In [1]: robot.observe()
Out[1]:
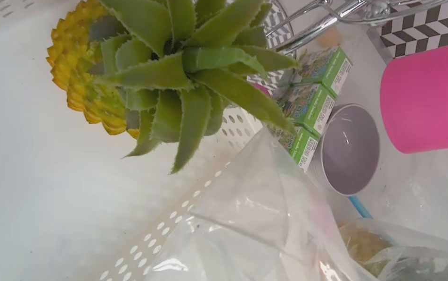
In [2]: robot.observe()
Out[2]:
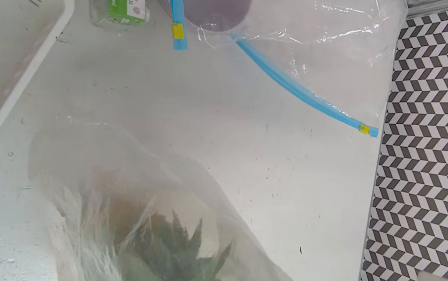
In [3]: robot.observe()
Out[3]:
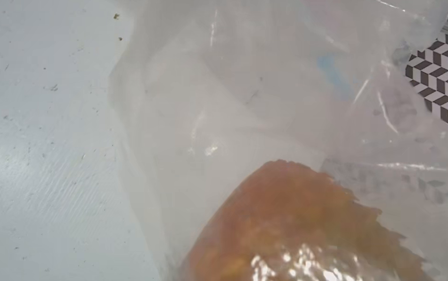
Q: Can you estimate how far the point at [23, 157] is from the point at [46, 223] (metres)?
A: I'd say 0.077 meters.
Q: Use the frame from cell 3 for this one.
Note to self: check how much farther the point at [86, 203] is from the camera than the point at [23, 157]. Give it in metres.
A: Roughly 0.059 meters.
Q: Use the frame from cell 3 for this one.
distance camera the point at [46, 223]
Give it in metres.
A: 0.351 meters.
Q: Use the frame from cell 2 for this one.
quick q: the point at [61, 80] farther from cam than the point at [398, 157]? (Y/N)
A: N
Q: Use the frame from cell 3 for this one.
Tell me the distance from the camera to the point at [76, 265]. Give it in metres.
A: Close to 0.402 meters.
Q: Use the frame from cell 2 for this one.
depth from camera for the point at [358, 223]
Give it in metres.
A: Maybe 0.644 meters.
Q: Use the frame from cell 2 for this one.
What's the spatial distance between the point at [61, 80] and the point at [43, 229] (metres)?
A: Straight line: 0.144 meters.
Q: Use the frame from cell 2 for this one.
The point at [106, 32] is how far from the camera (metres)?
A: Depth: 0.374 meters.
